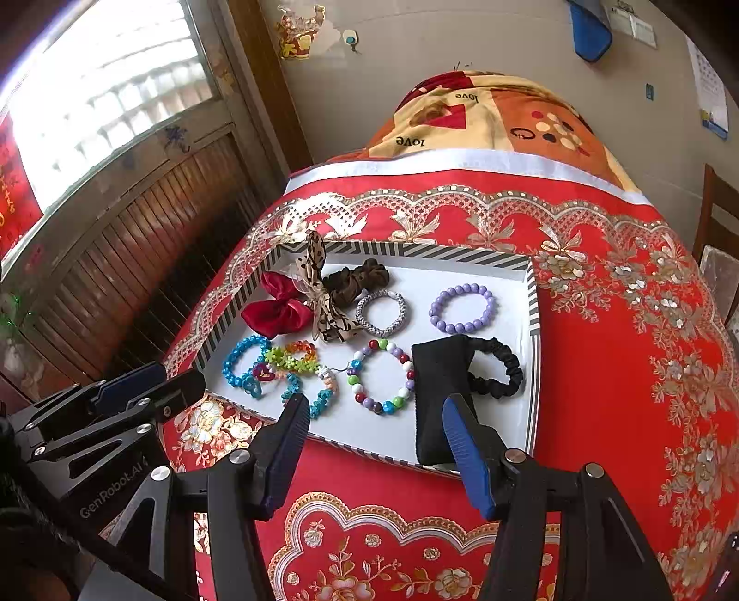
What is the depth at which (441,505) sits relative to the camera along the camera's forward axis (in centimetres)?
17.9

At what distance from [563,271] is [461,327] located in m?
0.17

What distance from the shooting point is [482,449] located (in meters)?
0.08

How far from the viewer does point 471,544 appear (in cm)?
15.4

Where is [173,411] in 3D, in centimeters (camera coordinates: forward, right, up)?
(11.4, -10.1, -4.2)

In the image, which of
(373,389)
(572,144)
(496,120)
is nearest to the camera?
(373,389)

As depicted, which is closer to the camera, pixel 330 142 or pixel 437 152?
pixel 437 152

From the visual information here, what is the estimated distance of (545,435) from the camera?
19.0 centimetres

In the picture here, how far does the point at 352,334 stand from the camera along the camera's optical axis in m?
0.28

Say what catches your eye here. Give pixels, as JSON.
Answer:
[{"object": "black pouch", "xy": [441, 398]}]

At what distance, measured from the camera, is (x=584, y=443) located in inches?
6.89

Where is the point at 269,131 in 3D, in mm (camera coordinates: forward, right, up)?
(608, -279, 537)

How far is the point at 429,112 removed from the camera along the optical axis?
1.509 feet

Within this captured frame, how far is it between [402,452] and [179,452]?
246mm

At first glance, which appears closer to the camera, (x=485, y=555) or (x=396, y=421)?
(x=485, y=555)

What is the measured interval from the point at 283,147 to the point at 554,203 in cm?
70.4

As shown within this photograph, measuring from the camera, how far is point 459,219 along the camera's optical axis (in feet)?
1.21

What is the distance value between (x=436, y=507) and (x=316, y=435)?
10.6 centimetres
